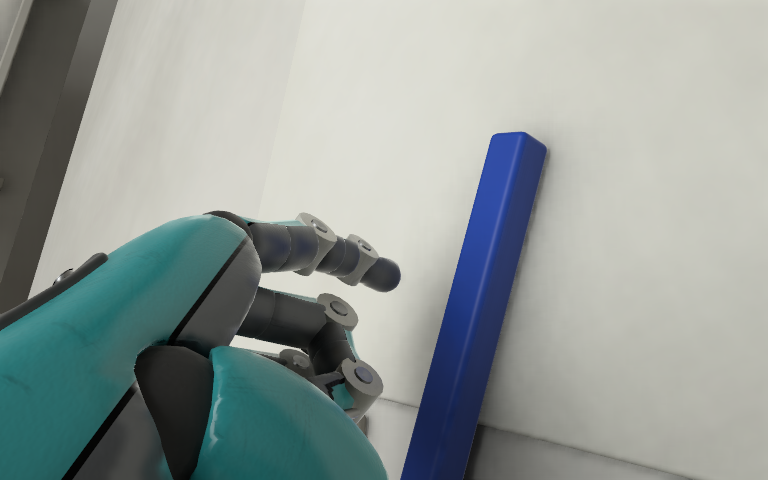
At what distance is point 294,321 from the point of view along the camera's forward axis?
10.6 centimetres

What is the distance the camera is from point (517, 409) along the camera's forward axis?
128 mm

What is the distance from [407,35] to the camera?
0.208 meters

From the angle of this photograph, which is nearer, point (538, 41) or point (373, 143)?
point (538, 41)

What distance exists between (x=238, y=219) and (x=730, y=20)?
112 millimetres

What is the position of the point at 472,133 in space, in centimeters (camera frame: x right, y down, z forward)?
(2.8, -3.3, 16.6)

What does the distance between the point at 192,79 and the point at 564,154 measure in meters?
0.390

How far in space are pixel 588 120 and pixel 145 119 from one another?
0.516 m

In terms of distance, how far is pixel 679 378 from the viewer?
0.338ft

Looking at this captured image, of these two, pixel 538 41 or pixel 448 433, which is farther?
pixel 538 41

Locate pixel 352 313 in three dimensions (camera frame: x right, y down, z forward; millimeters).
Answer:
(-7, 16, 117)

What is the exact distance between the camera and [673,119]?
11.8cm

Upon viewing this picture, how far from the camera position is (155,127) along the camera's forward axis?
50.2 centimetres

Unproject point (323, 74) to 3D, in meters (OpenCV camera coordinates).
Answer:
(-0.029, -0.080, 0.255)

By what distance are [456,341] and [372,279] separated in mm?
26

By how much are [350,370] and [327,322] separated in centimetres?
1.4

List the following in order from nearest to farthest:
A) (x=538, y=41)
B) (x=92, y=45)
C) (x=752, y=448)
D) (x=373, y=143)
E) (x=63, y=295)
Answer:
(x=63, y=295) → (x=752, y=448) → (x=538, y=41) → (x=373, y=143) → (x=92, y=45)

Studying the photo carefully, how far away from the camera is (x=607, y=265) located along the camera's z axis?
120mm

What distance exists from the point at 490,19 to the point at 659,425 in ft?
0.430

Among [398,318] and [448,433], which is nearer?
[448,433]

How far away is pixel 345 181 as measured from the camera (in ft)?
0.704

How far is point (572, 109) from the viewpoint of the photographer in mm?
139

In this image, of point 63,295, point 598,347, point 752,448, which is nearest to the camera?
point 63,295
